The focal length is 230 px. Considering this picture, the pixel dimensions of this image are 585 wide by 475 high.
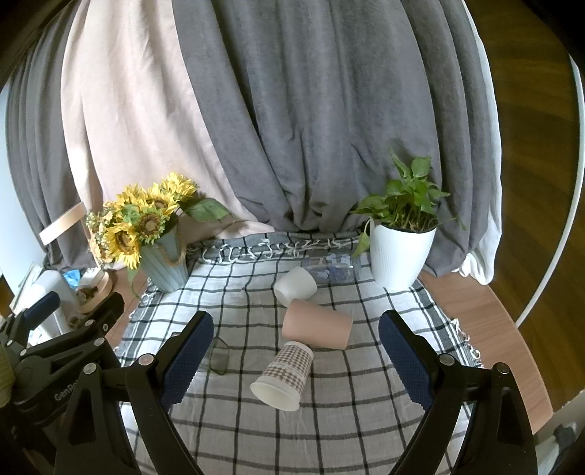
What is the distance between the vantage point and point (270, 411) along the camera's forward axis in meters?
0.27

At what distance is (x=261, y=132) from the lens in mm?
438

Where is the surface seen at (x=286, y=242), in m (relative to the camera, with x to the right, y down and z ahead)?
(-0.022, -0.024, 0.609)

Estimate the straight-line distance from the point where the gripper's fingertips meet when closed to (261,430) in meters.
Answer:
0.25

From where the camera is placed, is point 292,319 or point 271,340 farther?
point 271,340

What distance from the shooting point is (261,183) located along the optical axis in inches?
19.88

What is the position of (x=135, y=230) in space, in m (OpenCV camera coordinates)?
(-0.294, -0.040, 0.339)

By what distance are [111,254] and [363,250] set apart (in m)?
0.49

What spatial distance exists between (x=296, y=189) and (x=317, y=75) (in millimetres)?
275

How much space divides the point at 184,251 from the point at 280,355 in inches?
13.49

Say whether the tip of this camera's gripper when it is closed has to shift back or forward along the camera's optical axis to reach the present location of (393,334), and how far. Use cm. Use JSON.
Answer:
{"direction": "back", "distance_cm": 4.0}

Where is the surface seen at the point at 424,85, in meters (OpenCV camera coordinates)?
(0.241, -0.309, 0.280)

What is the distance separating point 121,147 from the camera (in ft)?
1.35

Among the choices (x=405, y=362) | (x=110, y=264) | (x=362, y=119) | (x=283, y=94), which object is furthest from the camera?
(x=110, y=264)

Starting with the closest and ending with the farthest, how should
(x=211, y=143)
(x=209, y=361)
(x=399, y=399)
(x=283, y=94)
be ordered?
(x=399, y=399)
(x=209, y=361)
(x=283, y=94)
(x=211, y=143)

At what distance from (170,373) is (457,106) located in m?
0.50

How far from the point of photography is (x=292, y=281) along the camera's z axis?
0.42m

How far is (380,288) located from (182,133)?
0.58 meters

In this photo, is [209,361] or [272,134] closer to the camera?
[209,361]

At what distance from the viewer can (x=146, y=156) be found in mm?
462

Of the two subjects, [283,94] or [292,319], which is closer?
[292,319]

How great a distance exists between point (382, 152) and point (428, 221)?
0.624ft

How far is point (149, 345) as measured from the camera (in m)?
0.37

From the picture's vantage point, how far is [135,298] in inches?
19.60

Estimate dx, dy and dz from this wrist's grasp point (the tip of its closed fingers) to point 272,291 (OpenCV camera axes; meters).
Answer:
(-0.051, 0.051, 0.363)

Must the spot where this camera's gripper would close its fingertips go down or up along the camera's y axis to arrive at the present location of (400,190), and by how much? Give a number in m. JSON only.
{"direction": "up", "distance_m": 0.139}

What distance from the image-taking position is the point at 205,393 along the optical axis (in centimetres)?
29.3
